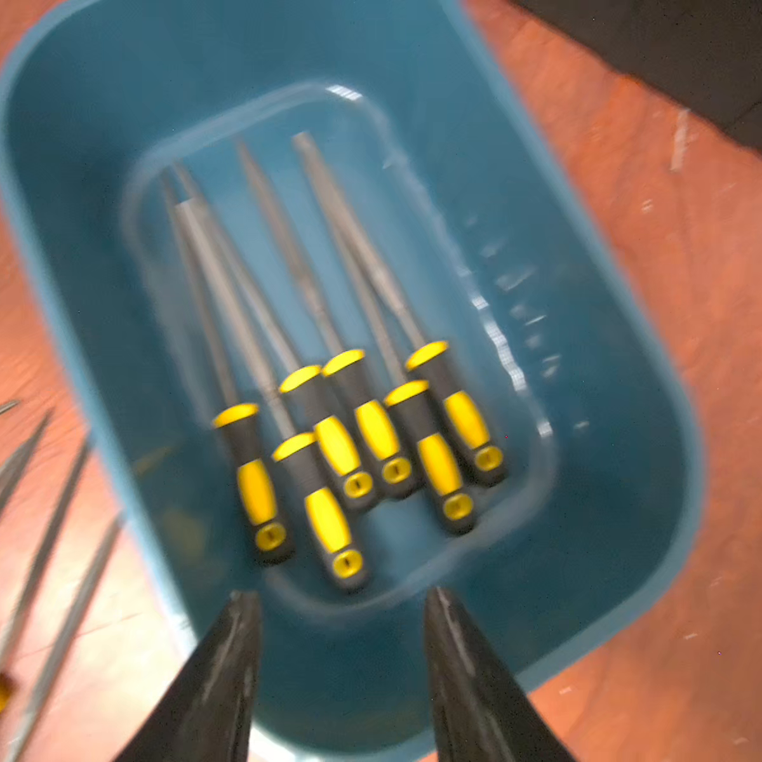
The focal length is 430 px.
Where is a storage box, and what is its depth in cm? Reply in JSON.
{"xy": [73, 199], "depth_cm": 17.1}
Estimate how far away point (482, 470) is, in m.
0.18
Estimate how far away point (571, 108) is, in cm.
21.5
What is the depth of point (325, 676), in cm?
14.5
